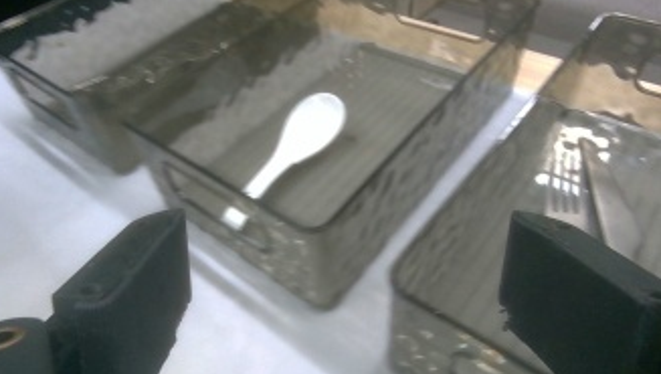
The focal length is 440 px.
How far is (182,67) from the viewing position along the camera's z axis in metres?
0.336

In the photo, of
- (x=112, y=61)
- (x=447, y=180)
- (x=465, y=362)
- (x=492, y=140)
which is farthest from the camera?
(x=112, y=61)

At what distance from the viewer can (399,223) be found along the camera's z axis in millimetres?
275

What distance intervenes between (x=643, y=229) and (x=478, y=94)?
129 millimetres

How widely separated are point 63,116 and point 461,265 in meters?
0.301

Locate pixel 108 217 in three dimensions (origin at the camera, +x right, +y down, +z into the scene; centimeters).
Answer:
(-15.8, 2.2, 30.2)

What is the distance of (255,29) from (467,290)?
0.227 m

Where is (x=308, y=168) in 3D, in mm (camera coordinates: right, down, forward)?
(-17, -13, 324)

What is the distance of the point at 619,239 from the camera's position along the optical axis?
26.9 cm

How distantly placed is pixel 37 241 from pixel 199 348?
0.151 m

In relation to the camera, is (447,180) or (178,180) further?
(447,180)

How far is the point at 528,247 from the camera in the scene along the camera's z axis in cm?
9.2

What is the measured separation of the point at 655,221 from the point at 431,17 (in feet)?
0.746

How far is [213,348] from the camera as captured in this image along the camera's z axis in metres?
0.232

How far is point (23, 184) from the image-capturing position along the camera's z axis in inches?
12.92

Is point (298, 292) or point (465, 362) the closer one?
point (465, 362)

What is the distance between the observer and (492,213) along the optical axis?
28.6 cm

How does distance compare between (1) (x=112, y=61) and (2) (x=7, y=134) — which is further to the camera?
(1) (x=112, y=61)

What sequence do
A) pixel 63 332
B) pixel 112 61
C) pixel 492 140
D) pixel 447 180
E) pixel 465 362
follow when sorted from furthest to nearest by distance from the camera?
pixel 112 61 → pixel 492 140 → pixel 447 180 → pixel 465 362 → pixel 63 332

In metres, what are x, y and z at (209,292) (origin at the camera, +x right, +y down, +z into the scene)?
(-0.073, 0.063, 0.257)

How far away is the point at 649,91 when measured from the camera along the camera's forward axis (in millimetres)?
317

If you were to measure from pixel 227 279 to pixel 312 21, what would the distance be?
22.4cm

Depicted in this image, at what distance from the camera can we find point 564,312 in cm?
8.2
